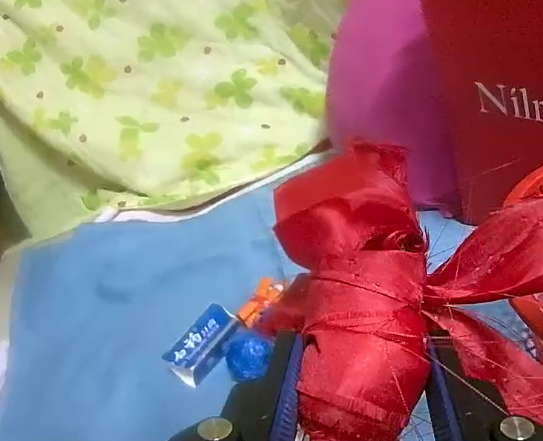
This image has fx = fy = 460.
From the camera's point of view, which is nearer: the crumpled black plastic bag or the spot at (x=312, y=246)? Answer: I don't see the crumpled black plastic bag anywhere in the frame.
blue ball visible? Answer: yes
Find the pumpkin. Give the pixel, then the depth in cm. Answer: I can't see the pumpkin here.
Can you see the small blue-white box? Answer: yes
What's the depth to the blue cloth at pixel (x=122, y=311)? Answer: 66.0 centimeters
